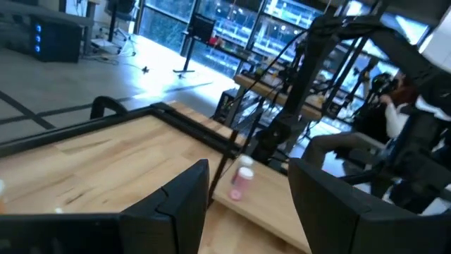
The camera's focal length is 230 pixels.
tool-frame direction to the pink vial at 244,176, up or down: Down.
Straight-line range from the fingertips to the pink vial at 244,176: 30 centimeters.
